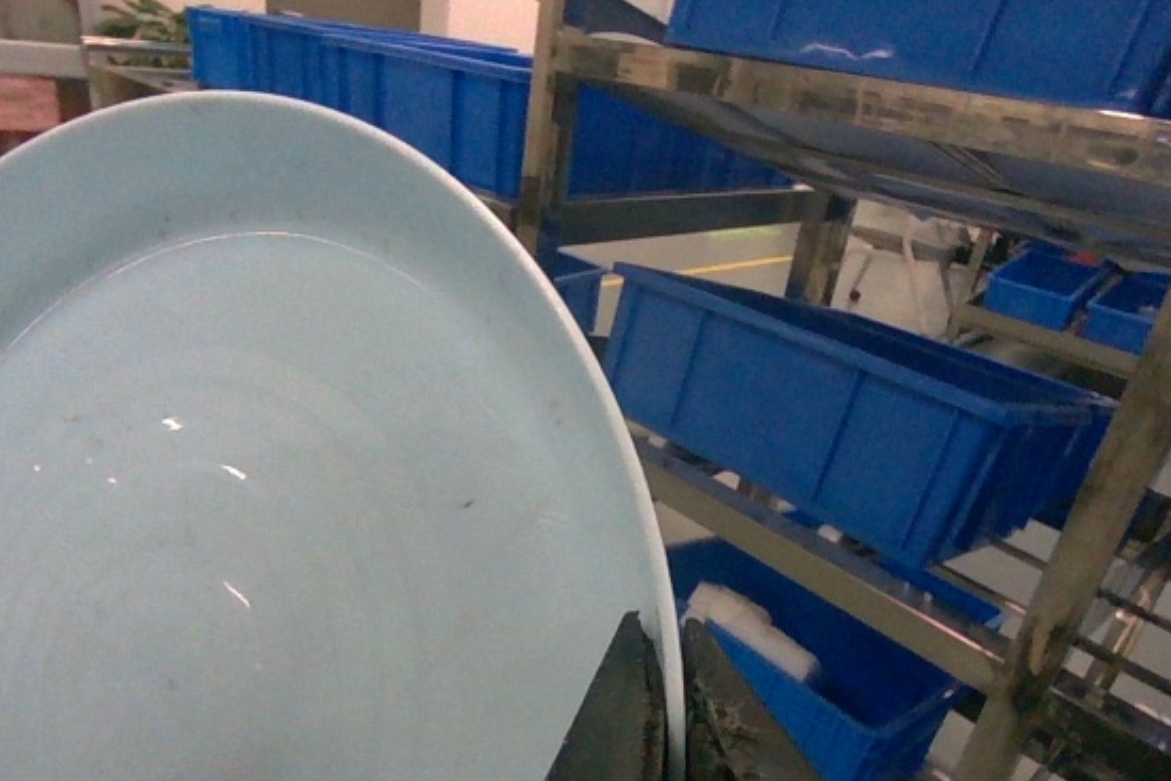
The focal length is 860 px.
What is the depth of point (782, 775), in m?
0.07
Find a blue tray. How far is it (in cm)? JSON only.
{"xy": [918, 443], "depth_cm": 78.7}
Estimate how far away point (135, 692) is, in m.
0.13
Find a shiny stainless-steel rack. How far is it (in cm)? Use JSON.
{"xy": [1142, 188], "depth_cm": 58.7}
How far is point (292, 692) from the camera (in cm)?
12.4
